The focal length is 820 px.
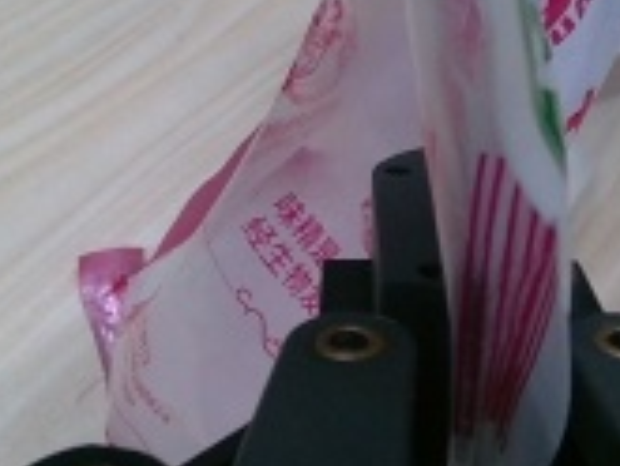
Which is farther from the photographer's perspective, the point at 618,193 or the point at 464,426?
the point at 618,193

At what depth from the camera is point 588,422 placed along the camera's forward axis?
0.224 feet

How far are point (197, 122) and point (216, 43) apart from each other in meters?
0.038

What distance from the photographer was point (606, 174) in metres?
0.276

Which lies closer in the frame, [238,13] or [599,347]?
[599,347]

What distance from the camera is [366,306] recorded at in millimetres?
95

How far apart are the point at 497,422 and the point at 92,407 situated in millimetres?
161

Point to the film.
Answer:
(494,144)

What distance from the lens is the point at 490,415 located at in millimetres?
79

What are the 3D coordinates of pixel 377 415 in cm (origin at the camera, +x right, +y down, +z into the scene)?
(0.6, 1.5, 6.7)

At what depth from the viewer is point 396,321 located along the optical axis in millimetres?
80

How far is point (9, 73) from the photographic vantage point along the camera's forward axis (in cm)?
27.9

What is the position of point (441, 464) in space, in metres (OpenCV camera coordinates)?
(0.014, 0.024, 0.084)

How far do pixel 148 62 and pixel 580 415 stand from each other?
0.796ft

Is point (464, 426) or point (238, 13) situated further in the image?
point (238, 13)

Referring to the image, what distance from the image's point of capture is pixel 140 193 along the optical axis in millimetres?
256

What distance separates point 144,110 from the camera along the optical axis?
0.275m

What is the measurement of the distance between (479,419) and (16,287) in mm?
183
